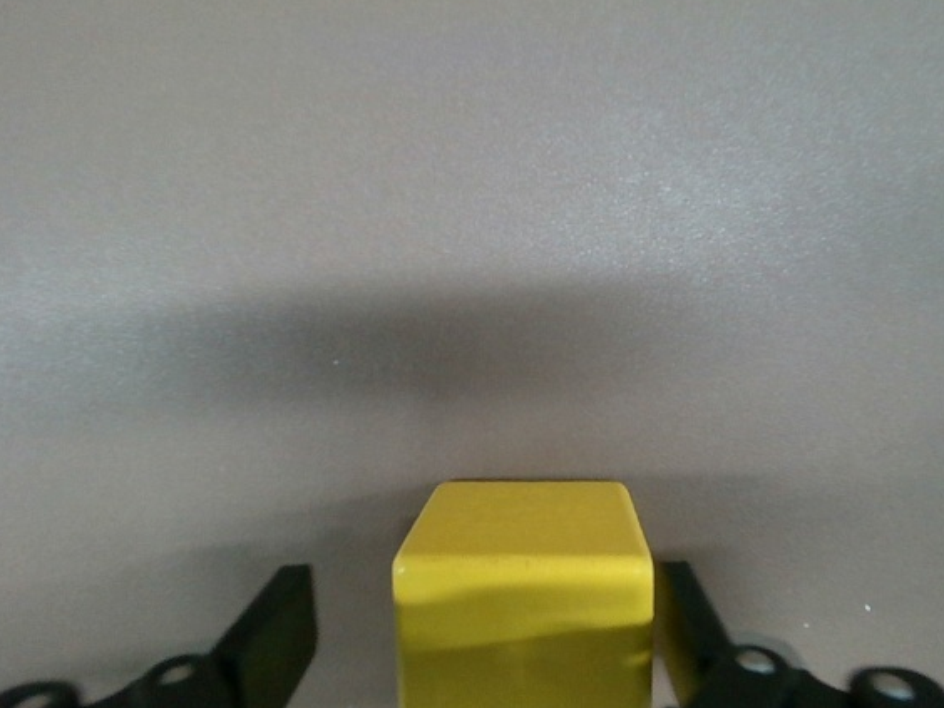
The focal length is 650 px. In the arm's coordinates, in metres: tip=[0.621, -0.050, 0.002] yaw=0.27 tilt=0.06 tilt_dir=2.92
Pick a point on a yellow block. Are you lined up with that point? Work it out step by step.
Yellow block: at (523, 578)
Spot straight below the gripper: (487, 586)
Gap right in the picture ≈ 0.012 m
Gap up in the picture ≈ 0.016 m
Picture right, in the arm's axes = (cos(yaw), sin(yaw)) = (cos(0.27), sin(0.27)) = (0.964, 0.267)
Picture up, in the arm's axes = (-sin(yaw), cos(yaw)) = (-0.267, 0.964)
Move = gap right × picture right + gap up × picture up = 0.012 × (0.964, 0.267) + 0.016 × (-0.267, 0.964) = (0.007, 0.019) m
Goal = tip + move = (0.621, -0.050) + (0.007, 0.019) = (0.628, -0.031) m
Distance to move = √(0.007² + 0.019²) = 0.02025 m
Lined up (within 0.02 m)? 0.02025 ≥ 0.02, so no
